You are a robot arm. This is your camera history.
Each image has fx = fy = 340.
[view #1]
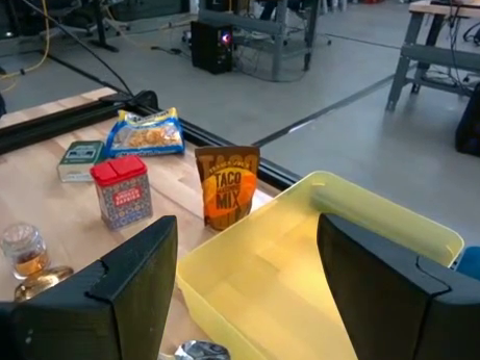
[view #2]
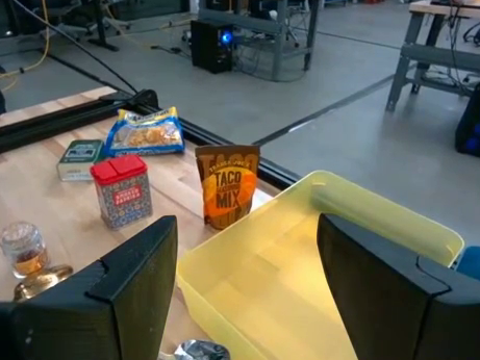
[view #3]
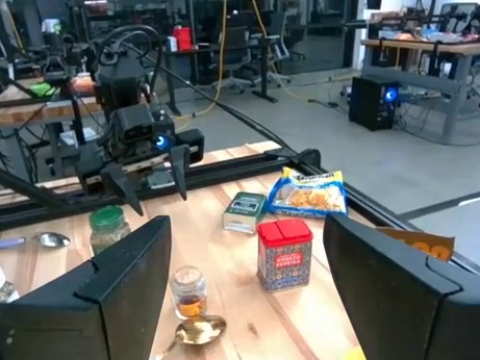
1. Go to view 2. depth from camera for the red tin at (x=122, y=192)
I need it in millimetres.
423 mm.
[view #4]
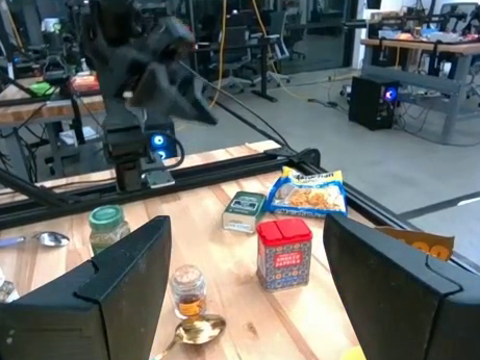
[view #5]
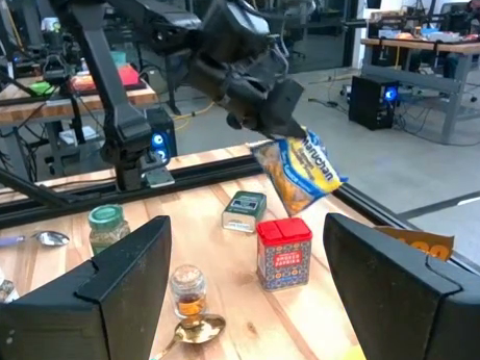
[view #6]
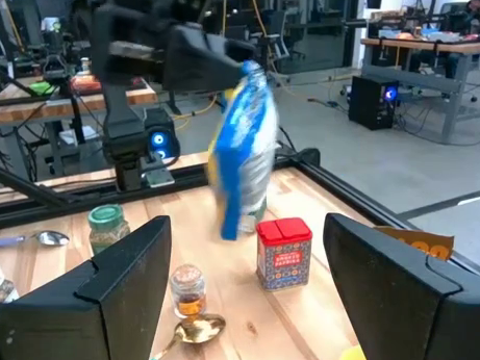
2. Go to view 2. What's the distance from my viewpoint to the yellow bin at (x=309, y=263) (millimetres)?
417 mm.
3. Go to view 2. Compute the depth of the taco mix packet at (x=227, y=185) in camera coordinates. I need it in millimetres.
425 mm.
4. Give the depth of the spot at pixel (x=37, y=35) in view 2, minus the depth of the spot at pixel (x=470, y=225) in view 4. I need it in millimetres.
2246 mm.
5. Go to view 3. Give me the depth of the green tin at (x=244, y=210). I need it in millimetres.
578 mm.
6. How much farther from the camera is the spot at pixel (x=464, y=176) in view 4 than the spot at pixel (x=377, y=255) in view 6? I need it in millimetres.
2484 mm.
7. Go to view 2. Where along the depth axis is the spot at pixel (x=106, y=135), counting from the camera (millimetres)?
659 mm.
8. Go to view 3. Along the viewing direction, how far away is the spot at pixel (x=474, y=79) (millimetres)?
3166 mm.
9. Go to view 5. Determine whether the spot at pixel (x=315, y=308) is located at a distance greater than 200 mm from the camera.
Yes.
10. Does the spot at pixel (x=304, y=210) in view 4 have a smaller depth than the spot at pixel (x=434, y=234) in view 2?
No.
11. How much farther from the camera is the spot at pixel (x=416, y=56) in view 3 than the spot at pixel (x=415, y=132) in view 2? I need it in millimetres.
730 mm.
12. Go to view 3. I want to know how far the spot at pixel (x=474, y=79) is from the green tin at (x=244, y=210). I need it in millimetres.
3489 mm.
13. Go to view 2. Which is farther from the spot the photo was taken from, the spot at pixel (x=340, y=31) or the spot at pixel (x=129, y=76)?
The spot at pixel (x=340, y=31).
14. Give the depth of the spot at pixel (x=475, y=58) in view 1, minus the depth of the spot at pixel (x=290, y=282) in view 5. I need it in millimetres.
1952 mm.
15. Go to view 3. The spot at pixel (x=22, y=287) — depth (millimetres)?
462 mm.
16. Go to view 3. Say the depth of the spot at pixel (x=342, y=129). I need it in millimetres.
3584 mm.
